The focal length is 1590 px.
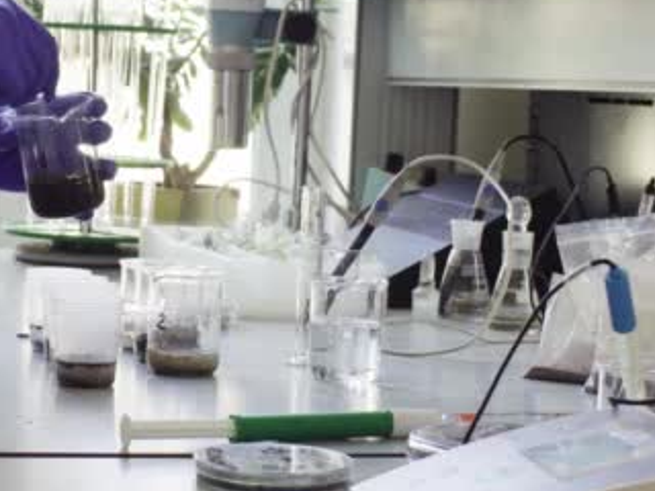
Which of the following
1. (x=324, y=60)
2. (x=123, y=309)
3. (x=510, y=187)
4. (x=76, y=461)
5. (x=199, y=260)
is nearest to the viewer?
(x=76, y=461)

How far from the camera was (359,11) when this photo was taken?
263 centimetres

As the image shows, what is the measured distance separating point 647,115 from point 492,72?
0.23 metres

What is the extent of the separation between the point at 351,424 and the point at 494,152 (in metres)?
1.38

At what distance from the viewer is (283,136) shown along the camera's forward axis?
3.90m

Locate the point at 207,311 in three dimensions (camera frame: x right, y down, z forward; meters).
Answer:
(-0.12, 0.07, 1.58)

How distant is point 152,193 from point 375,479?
1833 mm

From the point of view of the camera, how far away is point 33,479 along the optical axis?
1121 mm

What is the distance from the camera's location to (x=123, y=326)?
1692 millimetres

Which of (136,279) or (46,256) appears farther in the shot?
(46,256)

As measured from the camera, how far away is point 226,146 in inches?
93.1

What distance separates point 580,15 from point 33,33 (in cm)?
79

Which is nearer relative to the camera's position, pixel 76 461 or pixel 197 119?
pixel 76 461

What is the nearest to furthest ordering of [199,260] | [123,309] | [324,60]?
[123,309]
[199,260]
[324,60]

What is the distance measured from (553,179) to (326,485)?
151 centimetres

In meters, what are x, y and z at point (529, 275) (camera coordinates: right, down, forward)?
(0.25, 0.04, 1.96)

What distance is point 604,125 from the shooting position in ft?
7.77

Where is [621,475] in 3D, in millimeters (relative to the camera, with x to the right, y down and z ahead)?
(168, 132, 930)

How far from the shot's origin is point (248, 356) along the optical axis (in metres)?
1.69

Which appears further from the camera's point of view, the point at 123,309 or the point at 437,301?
the point at 437,301

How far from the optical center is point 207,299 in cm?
158

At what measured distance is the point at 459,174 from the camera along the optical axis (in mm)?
2408

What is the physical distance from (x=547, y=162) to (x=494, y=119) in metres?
0.12
